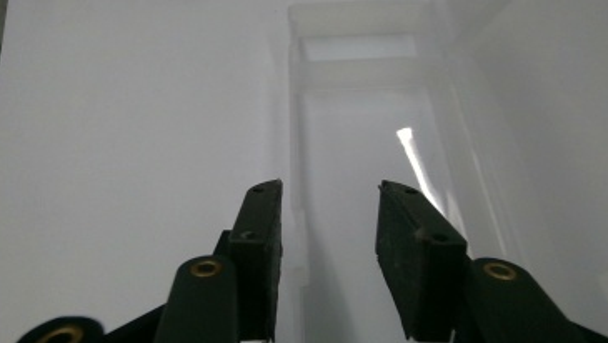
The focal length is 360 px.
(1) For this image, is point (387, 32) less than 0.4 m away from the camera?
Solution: yes
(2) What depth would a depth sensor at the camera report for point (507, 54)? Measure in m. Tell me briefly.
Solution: Its depth is about 0.197 m.
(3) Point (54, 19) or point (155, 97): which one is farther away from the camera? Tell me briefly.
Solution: The more distant is point (54, 19).
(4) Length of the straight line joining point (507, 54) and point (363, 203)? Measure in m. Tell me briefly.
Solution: About 0.121 m apart.
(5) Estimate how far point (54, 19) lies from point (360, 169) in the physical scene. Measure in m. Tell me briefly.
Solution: approx 0.212 m
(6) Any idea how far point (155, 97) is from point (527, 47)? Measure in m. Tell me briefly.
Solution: It's about 0.200 m.
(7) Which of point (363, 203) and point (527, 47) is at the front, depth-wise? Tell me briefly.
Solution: Going with point (363, 203).
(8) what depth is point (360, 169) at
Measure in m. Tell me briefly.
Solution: Close to 0.162 m.
